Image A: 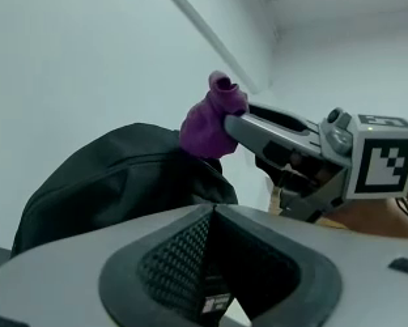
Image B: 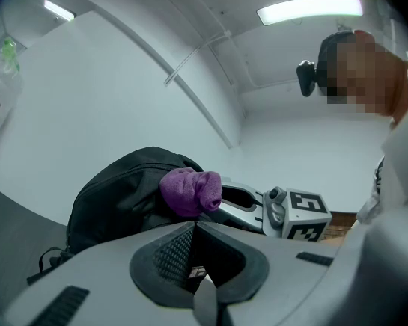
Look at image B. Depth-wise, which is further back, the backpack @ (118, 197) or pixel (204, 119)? pixel (204, 119)
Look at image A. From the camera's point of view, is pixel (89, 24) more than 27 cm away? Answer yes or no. yes
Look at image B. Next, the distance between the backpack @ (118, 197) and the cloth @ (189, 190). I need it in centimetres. 10.3
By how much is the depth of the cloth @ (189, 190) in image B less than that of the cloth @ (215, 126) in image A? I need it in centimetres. 6.6
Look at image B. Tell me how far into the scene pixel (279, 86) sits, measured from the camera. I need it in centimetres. 147.8
